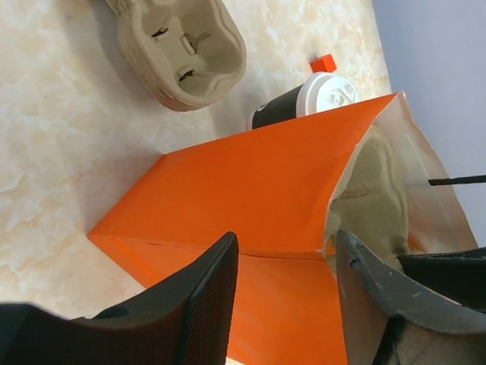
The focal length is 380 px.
**How far away is the orange bag @ (248, 183) from the hand's fingertips, in centimetres?**
7.8 centimetres

